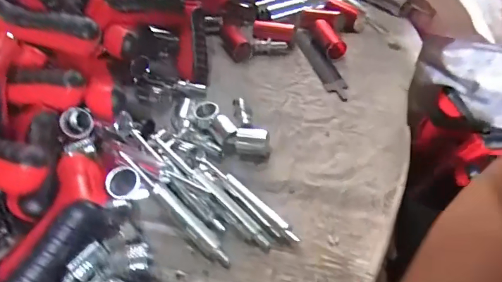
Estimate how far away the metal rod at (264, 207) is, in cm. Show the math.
Edges: (227, 174), (298, 242)
Real span ≈ 9.5 cm
Span in pixels = √((298 − 227)² + (242 − 174)²) = 98 px
Focal length ≈ 410 px
Distance = focal length × real span / span in pixels = 410 × 9.5 / 98 = 39.7 cm
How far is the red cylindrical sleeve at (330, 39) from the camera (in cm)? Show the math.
Edges: (314, 21), (342, 56)
Real span ≈ 6.4 cm
Span in pixels = √((342 − 314)² + (56 − 21)²) = 45 px
Distance = focal length × real span / span in pixels = 410 × 6.4 / 45 = 58.3 cm
